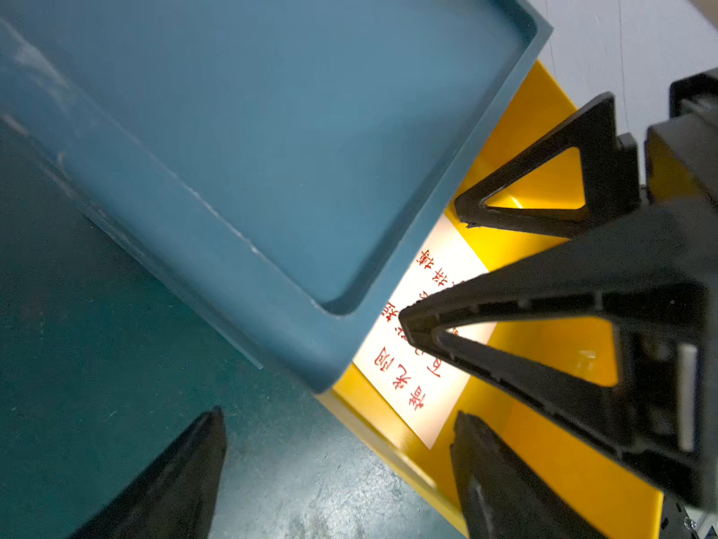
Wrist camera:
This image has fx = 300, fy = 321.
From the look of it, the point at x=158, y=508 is 0.06 m from the camera.
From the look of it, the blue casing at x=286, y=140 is 0.08 m from the camera.
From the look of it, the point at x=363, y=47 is 0.10 m from the camera.
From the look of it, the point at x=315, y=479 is 0.26 m from the camera.
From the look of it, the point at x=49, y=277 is 0.22 m from the camera.
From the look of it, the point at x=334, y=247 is 0.08 m from the camera.
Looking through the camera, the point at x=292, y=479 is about 0.25 m away.
